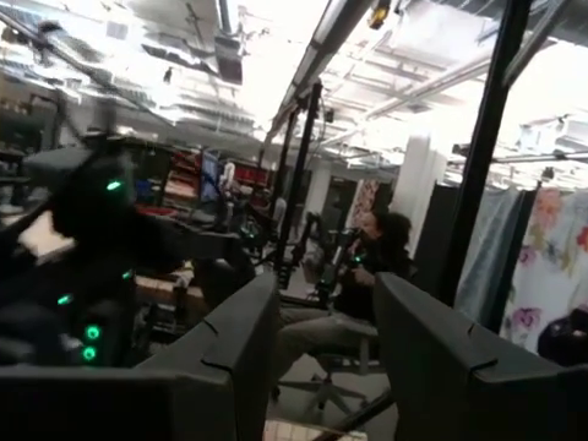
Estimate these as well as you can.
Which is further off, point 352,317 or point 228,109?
Point 228,109 is the farther one.
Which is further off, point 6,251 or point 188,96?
Point 188,96 is the farther one.
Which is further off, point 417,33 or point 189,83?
Point 189,83 is the farther one.
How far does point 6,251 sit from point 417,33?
~4.21 m
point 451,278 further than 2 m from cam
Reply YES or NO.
NO
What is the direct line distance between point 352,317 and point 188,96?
About 4.27 m apart.
